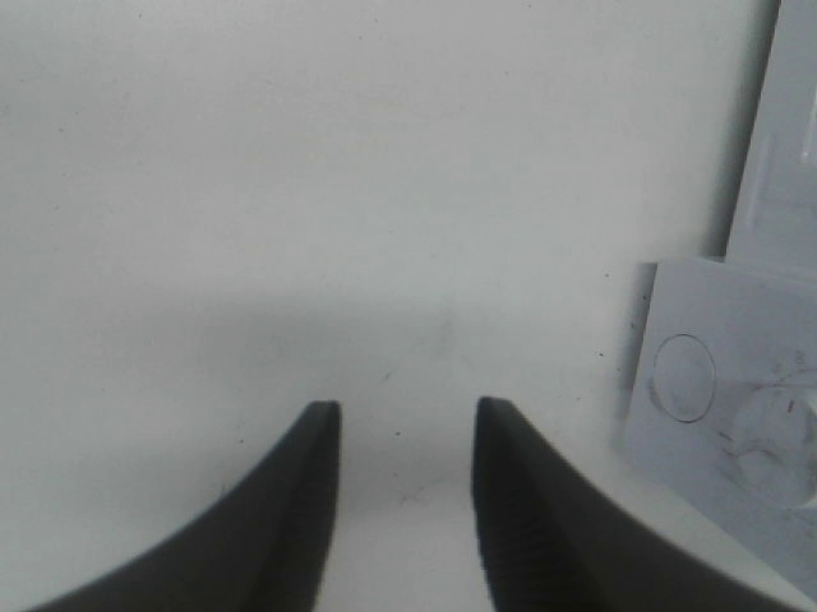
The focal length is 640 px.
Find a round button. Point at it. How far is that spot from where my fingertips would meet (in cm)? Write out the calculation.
Where the fingertips would meet: at (410, 446), depth ≈ 12.0 cm
Round button: at (682, 366), depth ≈ 26.6 cm
Ahead = object depth - fingertip depth = 26.6 - 12.0 = 14.6 cm
Right of the fingertips ≈ 11.3 cm
Down from the fingertips ≈ 0.4 cm
Distance = √(ahead² + right² + down²) = √(14.6² + 11.3² + 0.4²) = 18.5 cm
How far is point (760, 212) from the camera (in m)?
0.243
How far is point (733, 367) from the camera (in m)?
0.241
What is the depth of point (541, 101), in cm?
27.4
